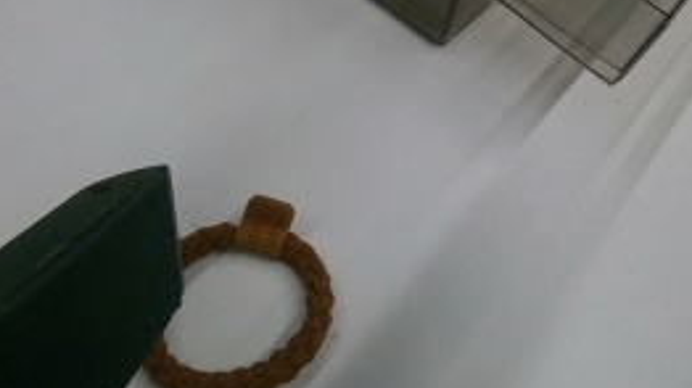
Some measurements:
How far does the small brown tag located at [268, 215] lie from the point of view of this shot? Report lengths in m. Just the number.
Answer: 0.170
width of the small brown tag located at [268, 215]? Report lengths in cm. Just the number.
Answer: 1.3
